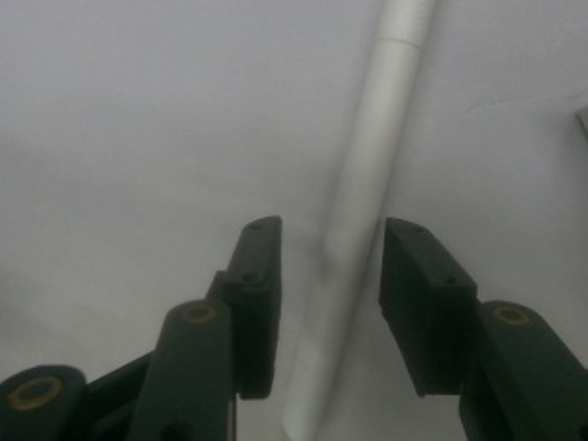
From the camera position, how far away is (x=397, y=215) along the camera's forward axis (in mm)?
118

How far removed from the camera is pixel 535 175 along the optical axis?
10.7 centimetres

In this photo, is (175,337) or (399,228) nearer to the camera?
(175,337)

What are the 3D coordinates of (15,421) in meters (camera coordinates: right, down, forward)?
(-0.034, 0.025, 0.049)

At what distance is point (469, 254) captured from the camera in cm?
11.4

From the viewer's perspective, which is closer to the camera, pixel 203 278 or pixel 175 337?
pixel 175 337

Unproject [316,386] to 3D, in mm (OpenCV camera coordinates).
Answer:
(7, 52, 125)

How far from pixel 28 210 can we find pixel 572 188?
0.591 ft

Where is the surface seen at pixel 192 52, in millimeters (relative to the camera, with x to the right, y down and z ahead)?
(-32, -53, 126)

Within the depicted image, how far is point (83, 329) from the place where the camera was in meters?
0.152

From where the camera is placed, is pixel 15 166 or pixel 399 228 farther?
pixel 15 166

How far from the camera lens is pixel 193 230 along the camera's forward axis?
0.135 meters

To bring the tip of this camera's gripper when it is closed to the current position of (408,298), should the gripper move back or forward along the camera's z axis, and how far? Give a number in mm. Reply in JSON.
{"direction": "back", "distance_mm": 34}

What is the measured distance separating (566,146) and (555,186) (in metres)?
0.011

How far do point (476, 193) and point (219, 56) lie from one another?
0.286 feet

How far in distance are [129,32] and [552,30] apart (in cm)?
12.4

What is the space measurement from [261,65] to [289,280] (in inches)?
2.65

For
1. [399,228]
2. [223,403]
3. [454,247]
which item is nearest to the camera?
[223,403]

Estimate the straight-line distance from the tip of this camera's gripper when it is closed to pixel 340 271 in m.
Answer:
0.014

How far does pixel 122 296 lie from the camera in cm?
14.6

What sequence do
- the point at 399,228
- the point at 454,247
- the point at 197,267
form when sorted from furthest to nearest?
the point at 197,267 > the point at 454,247 > the point at 399,228

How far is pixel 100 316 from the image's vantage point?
150mm

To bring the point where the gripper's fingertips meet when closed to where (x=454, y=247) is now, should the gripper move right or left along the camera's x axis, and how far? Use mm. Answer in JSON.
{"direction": "right", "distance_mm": 37}

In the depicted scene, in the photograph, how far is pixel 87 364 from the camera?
154 mm

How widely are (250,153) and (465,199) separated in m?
0.065

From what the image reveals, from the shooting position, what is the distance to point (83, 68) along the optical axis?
0.447ft

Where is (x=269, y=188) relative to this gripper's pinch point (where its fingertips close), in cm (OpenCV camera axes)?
(-1.7, -1.7, 1.4)
